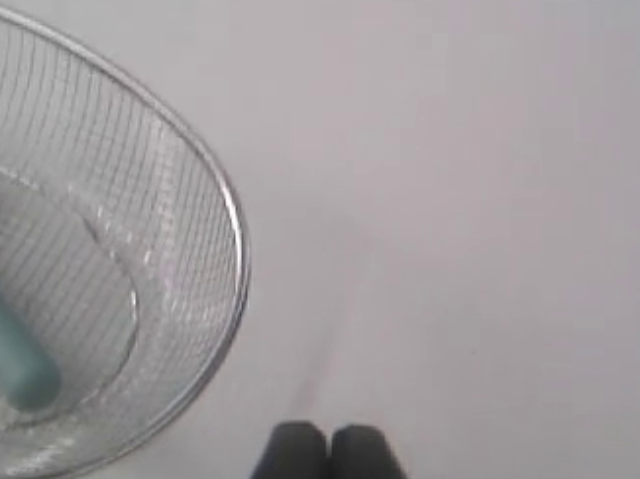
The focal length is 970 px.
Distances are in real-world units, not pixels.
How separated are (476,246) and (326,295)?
9.1cm

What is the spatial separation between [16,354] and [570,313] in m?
0.280

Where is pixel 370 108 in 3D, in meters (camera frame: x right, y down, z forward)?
(0.029, -0.077, 0.566)

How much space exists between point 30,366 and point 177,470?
0.264 feet

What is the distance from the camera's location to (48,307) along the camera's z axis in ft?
1.531

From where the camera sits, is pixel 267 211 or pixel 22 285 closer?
pixel 22 285

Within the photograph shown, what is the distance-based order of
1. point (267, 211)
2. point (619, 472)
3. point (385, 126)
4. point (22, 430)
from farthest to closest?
point (385, 126) → point (267, 211) → point (619, 472) → point (22, 430)

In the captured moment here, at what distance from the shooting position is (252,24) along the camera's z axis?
1.922 ft

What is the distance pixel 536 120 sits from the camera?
582mm

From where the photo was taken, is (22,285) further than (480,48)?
No

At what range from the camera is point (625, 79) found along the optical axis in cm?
61.1

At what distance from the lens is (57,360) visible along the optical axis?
45.3 cm

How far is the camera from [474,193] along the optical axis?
546mm

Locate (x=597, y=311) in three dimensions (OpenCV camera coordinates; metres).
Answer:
(0.148, 0.038, 0.518)

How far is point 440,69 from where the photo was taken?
1.937 ft

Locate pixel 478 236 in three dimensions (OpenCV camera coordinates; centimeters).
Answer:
(8.7, -0.2, 53.1)

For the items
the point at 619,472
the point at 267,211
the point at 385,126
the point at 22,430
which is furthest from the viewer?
the point at 385,126

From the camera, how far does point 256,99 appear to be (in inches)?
21.89

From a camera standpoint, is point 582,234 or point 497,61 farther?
point 497,61

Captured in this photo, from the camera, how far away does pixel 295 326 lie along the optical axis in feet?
1.592

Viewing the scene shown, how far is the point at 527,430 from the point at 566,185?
0.512ft

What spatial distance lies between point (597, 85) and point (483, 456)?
0.262 meters

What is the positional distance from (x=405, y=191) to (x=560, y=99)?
5.03 inches
